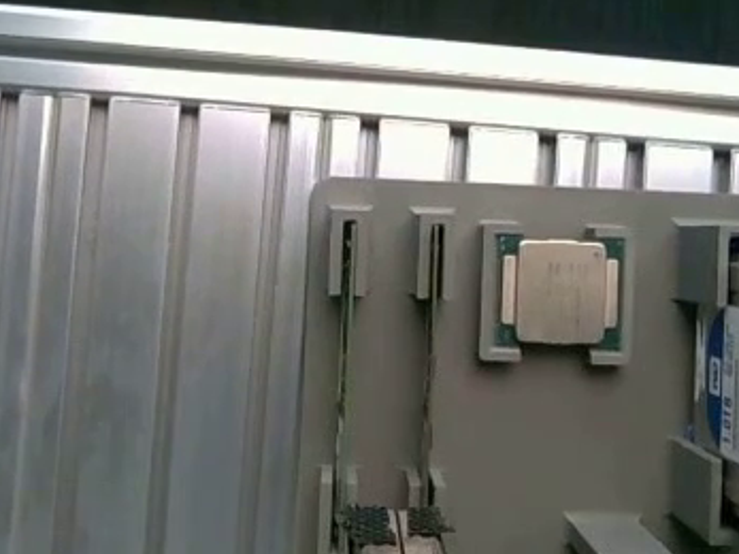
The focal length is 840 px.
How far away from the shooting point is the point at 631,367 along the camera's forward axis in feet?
1.211

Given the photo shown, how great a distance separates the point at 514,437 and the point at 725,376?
0.089 metres

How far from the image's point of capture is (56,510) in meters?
0.368

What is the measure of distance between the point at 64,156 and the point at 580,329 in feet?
0.768

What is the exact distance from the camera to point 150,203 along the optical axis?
1.201 feet

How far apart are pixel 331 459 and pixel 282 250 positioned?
0.302 ft

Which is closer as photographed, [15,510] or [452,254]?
[452,254]

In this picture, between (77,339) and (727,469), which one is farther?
(77,339)

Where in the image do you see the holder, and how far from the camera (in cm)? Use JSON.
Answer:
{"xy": [527, 499], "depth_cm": 36.8}

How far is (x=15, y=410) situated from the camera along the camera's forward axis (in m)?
0.366

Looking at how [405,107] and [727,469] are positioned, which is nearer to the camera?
[727,469]

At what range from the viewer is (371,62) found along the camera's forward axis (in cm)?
36.6

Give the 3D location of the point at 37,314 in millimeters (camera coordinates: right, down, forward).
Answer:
(-145, 16, 365)

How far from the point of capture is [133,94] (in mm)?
364

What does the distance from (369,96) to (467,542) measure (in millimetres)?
197

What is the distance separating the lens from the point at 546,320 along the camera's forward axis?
13.91 inches

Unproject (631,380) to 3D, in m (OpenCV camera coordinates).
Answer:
(0.113, 0.044, 0.369)

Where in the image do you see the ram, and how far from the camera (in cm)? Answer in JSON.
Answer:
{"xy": [429, 393], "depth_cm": 35.8}

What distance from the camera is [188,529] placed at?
0.371m
